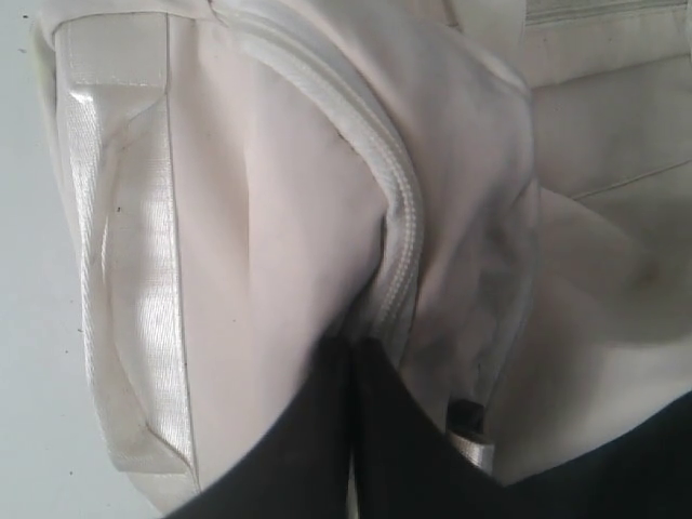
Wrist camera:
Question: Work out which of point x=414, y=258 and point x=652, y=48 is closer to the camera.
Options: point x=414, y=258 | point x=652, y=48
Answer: point x=414, y=258

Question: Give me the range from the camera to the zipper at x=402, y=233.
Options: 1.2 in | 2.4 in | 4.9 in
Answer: 4.9 in

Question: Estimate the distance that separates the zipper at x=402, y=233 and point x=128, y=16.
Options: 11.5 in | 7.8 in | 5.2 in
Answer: 5.2 in

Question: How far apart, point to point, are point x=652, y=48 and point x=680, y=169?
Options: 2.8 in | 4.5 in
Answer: 2.8 in

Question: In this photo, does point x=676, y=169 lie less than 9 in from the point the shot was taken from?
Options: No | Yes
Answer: No

